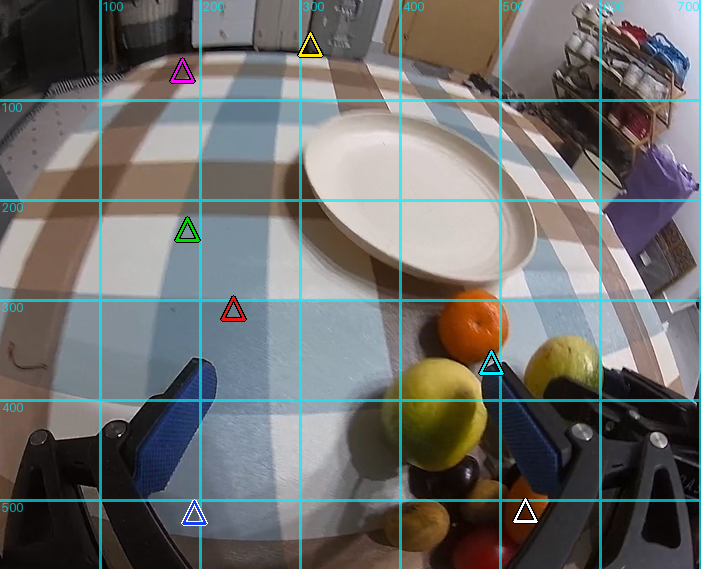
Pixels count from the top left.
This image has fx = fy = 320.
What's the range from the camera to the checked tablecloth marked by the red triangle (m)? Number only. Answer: 0.173
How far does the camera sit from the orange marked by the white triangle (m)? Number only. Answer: 0.096
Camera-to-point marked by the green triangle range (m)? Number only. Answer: 0.194
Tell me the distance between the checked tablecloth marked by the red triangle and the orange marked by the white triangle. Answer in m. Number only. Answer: 0.182
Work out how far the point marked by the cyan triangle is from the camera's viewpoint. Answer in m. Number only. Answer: 0.189
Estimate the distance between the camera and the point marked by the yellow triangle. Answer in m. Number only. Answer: 1.393
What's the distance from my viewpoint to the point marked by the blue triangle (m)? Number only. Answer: 0.109
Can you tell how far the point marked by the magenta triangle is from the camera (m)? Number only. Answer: 0.331
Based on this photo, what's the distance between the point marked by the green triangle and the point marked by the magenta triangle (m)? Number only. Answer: 0.325
